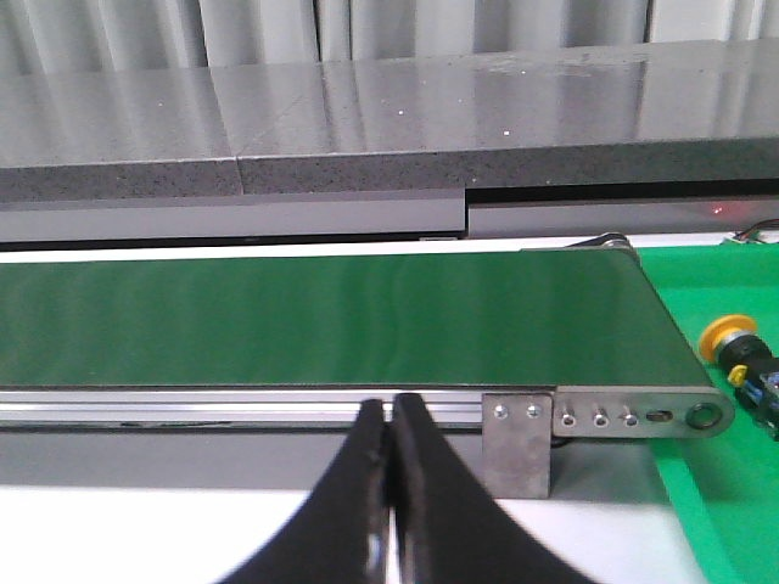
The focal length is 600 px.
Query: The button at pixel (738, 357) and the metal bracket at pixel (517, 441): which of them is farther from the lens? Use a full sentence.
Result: For the button at pixel (738, 357) versus the metal bracket at pixel (517, 441), the deeper object is the button.
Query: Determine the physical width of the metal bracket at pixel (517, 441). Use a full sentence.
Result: The span of the metal bracket at pixel (517, 441) from edge to edge is 3.4 centimetres.
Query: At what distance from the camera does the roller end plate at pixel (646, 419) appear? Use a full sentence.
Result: The camera is separated from the roller end plate at pixel (646, 419) by 28.6 centimetres.
